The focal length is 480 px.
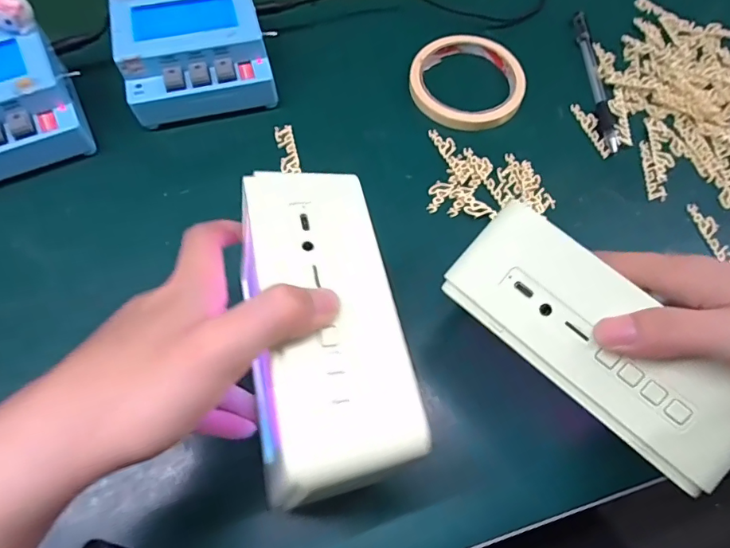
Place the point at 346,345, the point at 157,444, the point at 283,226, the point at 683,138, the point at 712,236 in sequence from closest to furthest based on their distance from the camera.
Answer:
the point at 157,444 < the point at 346,345 < the point at 283,226 < the point at 712,236 < the point at 683,138

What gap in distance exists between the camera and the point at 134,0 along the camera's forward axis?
37.0 cm

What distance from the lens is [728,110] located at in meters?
0.369

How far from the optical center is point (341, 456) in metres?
0.174

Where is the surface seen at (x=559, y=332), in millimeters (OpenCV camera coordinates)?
(84, 25, 198)

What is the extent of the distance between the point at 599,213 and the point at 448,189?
0.114 metres

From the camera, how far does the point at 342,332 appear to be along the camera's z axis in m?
0.191

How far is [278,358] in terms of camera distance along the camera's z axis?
0.598 ft

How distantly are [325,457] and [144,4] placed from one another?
1.195ft

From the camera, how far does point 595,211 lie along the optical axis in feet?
1.113

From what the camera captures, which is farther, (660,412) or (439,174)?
(439,174)

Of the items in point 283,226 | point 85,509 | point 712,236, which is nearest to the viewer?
point 283,226

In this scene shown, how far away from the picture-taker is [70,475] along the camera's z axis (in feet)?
0.508

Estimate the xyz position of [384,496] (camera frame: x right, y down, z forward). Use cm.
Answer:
(1.2, 13.2, 28.1)

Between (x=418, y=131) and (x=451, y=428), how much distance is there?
22.2 cm

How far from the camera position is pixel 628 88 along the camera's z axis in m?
0.383

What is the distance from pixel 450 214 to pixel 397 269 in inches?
2.21

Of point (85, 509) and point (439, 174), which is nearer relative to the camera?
point (85, 509)

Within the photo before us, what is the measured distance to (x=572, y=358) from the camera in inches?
7.68

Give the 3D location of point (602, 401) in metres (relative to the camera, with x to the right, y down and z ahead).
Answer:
(0.099, 0.053, 0.189)

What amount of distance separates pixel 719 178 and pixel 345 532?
1.209 feet

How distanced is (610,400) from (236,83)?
1.066 feet

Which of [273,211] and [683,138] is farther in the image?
[683,138]
